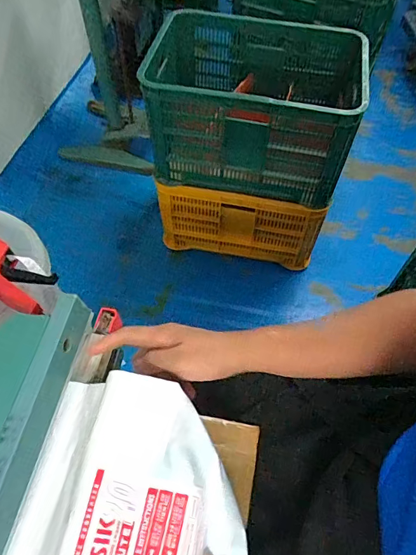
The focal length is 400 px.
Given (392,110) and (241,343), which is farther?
(392,110)

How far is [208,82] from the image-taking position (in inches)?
48.08

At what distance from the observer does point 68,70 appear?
142.1cm

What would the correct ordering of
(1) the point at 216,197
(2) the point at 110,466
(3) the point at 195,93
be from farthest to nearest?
(1) the point at 216,197 > (3) the point at 195,93 > (2) the point at 110,466

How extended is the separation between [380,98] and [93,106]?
129.6 cm

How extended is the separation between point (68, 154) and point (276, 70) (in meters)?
0.872

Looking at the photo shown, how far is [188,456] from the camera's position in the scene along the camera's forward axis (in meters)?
0.358

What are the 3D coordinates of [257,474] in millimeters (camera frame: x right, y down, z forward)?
(60, 239, 475)

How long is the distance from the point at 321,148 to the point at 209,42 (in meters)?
0.444

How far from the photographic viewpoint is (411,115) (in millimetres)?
1692

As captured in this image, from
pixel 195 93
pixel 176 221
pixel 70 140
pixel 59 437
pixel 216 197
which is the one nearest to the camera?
pixel 59 437

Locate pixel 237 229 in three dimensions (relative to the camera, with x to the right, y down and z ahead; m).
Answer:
(0.091, -0.147, 1.224)

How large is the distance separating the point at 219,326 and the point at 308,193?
0.478 meters

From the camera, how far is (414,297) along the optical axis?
0.397 metres

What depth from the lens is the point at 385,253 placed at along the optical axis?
1394 millimetres

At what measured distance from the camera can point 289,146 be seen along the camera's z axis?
95.4 cm

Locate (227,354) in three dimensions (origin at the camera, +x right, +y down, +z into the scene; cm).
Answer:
(1.9, 7.4, 38.1)

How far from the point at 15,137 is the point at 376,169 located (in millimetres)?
1404

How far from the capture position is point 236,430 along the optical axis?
1.627 feet

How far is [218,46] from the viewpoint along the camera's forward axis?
3.591 feet

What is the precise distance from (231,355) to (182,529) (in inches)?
6.07

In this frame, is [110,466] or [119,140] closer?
[110,466]

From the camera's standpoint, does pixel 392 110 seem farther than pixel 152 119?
Yes
